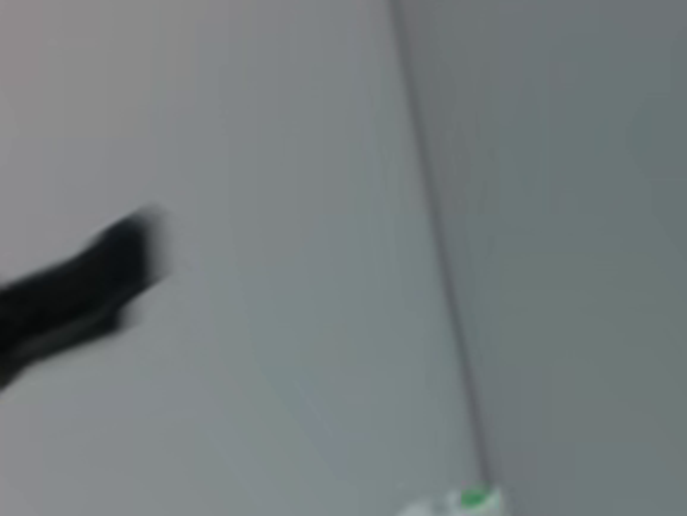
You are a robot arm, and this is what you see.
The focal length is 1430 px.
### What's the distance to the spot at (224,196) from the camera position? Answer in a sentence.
In camera coordinates, the spot at (224,196) has a depth of 85.8cm.

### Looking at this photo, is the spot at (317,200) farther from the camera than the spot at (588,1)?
Yes

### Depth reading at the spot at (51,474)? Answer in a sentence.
In this image, the depth of the spot at (51,474) is roughly 81.3cm.

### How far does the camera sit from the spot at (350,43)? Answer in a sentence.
The camera is separated from the spot at (350,43) by 89.6cm.

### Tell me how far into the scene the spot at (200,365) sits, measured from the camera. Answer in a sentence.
The spot at (200,365) lies at roughly 84.9cm from the camera.

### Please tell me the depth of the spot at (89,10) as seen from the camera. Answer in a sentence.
The spot at (89,10) lies at roughly 82.7cm from the camera.

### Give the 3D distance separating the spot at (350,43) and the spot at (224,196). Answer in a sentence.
The distance separating the spot at (350,43) and the spot at (224,196) is roughly 12.6cm.

